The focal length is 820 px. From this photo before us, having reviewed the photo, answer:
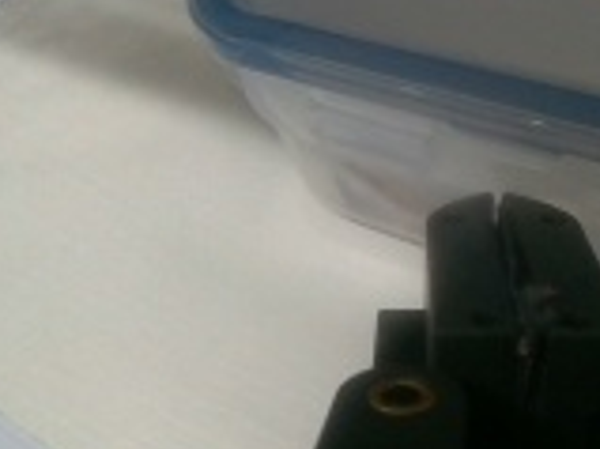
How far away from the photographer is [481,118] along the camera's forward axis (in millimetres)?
101

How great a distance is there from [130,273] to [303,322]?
0.040 metres

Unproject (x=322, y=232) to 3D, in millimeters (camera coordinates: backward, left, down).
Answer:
(-159, -5, 1)

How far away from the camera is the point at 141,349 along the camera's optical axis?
15.5cm

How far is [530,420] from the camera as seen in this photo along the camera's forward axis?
0.077 meters

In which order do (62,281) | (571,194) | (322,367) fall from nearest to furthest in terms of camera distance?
(571,194) < (322,367) < (62,281)

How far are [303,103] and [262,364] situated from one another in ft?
0.162

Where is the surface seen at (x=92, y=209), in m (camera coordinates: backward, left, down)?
(-0.181, 0.043, -0.003)

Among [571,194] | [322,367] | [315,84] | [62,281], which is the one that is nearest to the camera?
[571,194]

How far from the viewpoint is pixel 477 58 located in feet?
0.335

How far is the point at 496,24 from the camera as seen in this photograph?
10.5 cm

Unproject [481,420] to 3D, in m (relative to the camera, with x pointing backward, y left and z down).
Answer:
(-0.077, -0.018, 0.019)

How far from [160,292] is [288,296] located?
27mm

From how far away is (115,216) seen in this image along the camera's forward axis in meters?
0.178

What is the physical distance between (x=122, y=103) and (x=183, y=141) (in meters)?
0.024

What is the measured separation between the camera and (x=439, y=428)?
0.214 ft

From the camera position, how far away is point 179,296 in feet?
0.524

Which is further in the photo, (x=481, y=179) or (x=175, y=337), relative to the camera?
(x=175, y=337)

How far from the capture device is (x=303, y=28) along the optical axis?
0.116 m

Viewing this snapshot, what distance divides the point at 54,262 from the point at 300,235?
0.052 meters

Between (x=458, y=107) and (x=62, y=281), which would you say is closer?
(x=458, y=107)

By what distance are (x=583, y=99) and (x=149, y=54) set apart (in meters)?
0.138

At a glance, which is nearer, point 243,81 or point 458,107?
point 458,107
